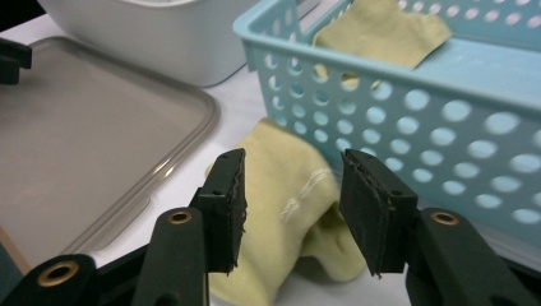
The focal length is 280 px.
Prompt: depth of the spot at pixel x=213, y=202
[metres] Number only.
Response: 0.071

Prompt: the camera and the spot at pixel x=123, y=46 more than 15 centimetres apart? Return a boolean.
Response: True

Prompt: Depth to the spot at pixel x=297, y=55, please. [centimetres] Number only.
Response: 13.2

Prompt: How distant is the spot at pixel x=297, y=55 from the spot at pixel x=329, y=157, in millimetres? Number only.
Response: 75

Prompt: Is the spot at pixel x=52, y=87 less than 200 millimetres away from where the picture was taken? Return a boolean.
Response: False

